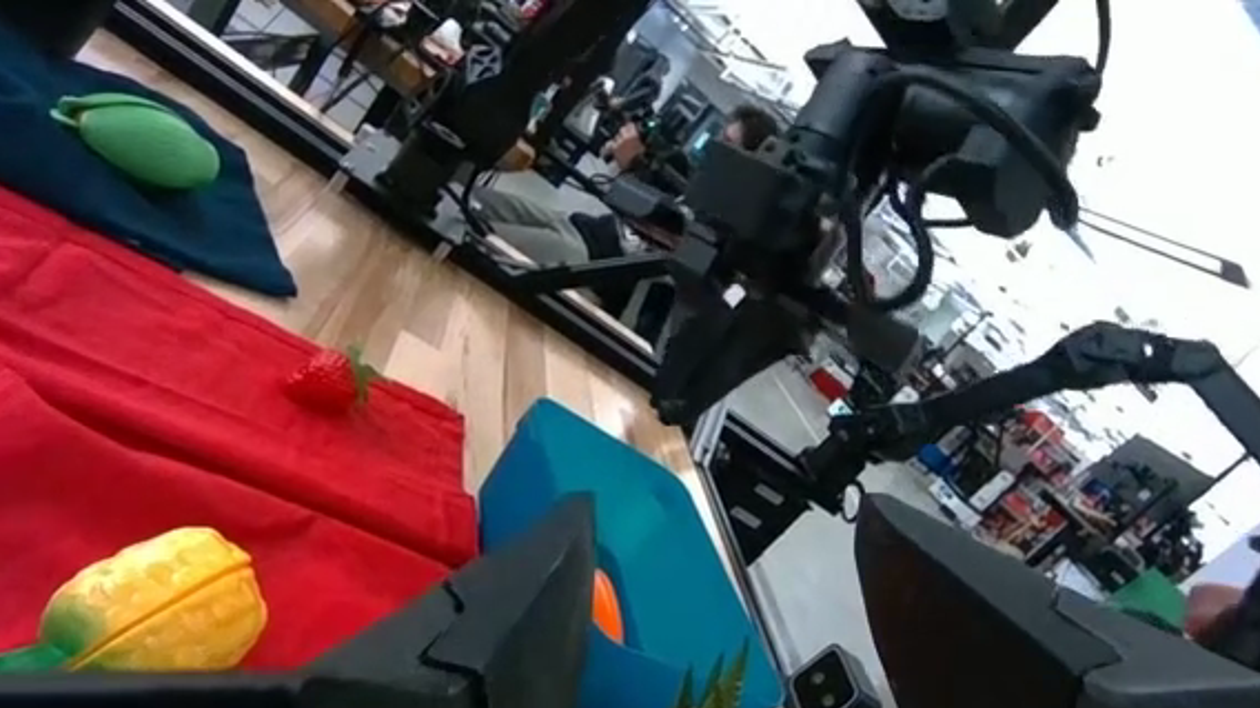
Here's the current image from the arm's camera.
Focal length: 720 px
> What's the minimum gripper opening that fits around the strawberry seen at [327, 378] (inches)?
Roughly 1.5 in.
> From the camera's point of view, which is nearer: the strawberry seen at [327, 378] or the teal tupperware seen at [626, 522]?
The strawberry.
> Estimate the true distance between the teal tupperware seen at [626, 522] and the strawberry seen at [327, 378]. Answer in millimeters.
Roughly 207 mm.
